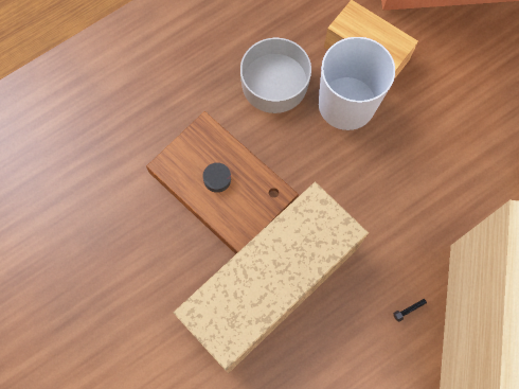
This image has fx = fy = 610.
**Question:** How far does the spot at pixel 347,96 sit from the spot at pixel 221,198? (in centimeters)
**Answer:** 12.6 centimetres

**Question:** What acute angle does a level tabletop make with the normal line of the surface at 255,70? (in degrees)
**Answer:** 90 deg

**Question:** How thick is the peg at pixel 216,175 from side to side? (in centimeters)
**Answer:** 2.0 centimetres

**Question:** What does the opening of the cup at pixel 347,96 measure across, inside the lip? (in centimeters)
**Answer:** 4.7 centimetres

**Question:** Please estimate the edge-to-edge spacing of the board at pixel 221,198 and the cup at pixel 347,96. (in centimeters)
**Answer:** 6.0 centimetres

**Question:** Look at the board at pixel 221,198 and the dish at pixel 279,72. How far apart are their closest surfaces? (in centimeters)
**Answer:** 3.2 centimetres

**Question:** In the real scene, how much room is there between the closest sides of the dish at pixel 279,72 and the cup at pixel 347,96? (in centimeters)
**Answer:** 0.8 centimetres

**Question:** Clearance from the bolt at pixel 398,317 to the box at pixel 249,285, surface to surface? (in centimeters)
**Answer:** 4.8 centimetres

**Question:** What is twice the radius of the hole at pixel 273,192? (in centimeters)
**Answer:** 0.7 centimetres

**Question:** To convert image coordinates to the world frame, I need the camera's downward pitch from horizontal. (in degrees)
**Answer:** 71 deg

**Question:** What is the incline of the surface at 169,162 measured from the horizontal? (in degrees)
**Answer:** 0 deg

